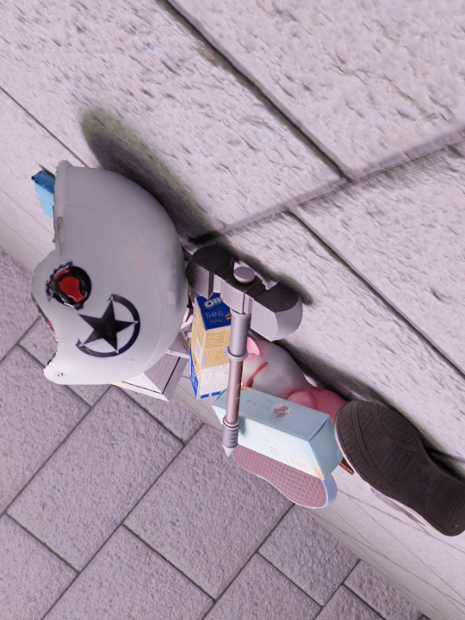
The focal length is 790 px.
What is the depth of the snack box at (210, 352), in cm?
109.1
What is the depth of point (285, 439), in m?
1.016
